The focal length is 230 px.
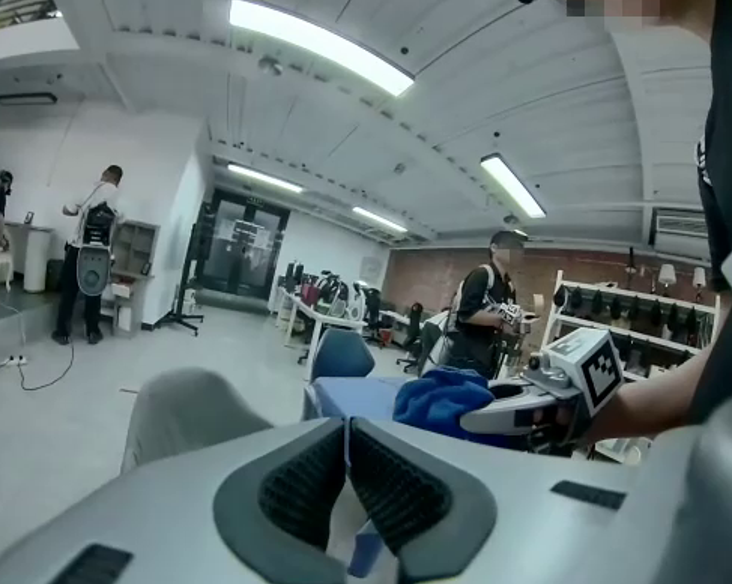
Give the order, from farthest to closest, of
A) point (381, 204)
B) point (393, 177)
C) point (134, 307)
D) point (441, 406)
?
point (381, 204) → point (393, 177) → point (134, 307) → point (441, 406)

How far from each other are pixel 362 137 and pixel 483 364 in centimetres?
281.5

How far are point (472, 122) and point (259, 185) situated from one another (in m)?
4.117

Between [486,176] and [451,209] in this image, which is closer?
[486,176]

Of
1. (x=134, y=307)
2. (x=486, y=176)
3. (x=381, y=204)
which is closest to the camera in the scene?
(x=134, y=307)

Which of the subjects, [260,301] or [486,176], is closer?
[486,176]

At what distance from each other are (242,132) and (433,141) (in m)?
2.652

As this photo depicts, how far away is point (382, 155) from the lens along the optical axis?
2.903m

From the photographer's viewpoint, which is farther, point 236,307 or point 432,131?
point 236,307

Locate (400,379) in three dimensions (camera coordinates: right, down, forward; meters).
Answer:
(0.220, 0.538, 1.343)

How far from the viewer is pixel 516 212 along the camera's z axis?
341.3 cm

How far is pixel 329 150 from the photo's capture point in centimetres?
302.0

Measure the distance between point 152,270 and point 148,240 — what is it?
37.6 cm

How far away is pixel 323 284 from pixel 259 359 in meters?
1.273

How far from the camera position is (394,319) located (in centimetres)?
544.4

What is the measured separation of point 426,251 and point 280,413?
4946 mm

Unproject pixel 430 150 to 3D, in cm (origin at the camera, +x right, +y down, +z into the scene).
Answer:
(80.8, -172.9, 253.2)

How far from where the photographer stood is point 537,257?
3572 millimetres

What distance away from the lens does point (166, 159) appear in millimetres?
2064

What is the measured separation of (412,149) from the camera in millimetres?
2428

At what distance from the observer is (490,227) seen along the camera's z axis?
4.289m

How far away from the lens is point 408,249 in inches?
234.71

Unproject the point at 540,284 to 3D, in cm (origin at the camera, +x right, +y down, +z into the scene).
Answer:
(300.1, -16.3, 345.0)
